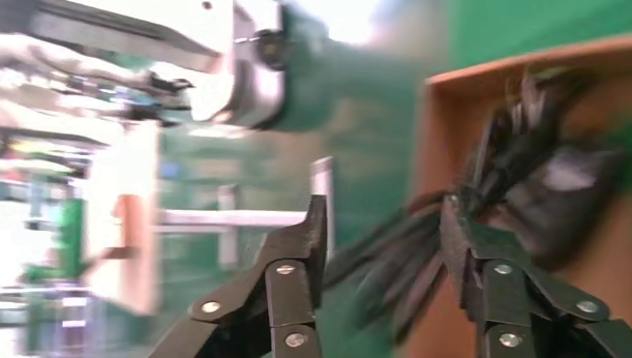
The mouse at (564, 191): less than 40 cm from camera? (Y/N) Y
Tell me how far into the scene the point at (493, 95) sits, measured from the camera. Round it. Maybe 38 cm.
Depth check: is the point at (519, 354) in front of the point at (619, 259) from the camera's point of view? (Y/N) Y
For this photo, is the point at (573, 174) or the point at (437, 131) closer to the camera? the point at (573, 174)
How much is the distance from the mouse at (564, 191) to the point at (462, 157)? Round it. Just about 11 cm.
Estimate how far the point at (619, 259) lies from the point at (519, 354) in the physical scene. Round it. Around 26 cm.
Can you tell how far the point at (462, 157) is from the camera? Round it. That's 41 cm.
Could you estimate how far the point at (569, 237) is from the camera? Round it. About 30 cm from the camera.
